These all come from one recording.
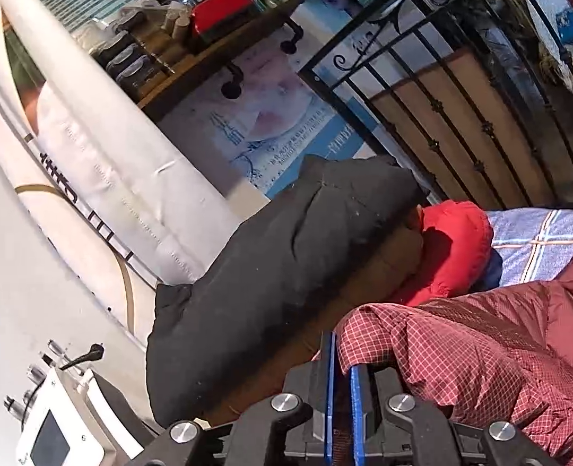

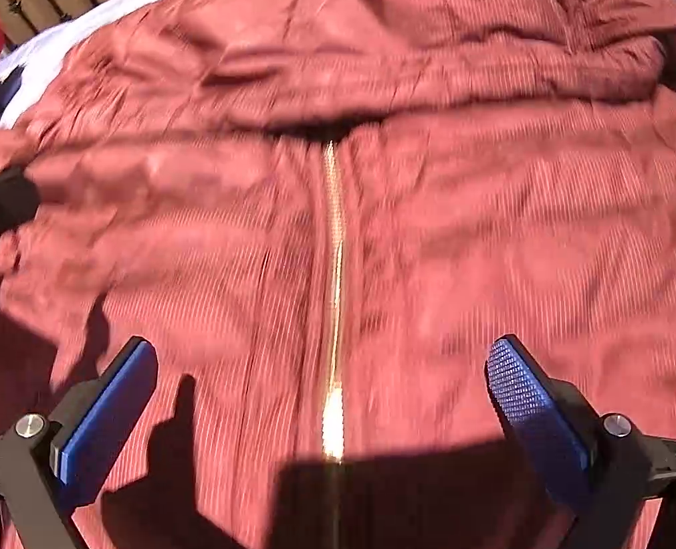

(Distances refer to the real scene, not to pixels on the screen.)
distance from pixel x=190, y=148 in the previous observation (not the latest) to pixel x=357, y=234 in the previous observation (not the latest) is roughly 32 in
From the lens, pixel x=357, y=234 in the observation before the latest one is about 15 in away.
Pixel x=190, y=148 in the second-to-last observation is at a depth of 40 in.
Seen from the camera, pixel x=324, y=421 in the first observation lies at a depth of 3 in.
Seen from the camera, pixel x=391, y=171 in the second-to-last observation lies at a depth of 15 in.
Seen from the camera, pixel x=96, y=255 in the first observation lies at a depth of 23 in.
